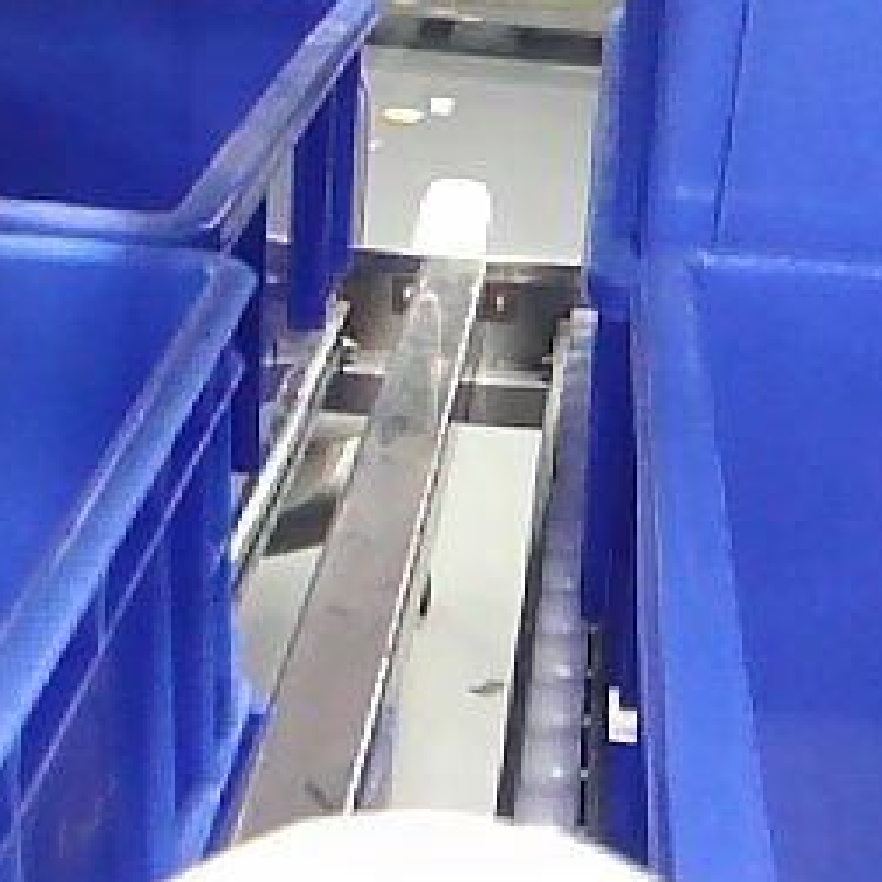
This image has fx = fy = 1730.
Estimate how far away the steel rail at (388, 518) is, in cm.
76.0
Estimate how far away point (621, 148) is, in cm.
59.5
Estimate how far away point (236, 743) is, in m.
0.605
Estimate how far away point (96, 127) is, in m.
0.983
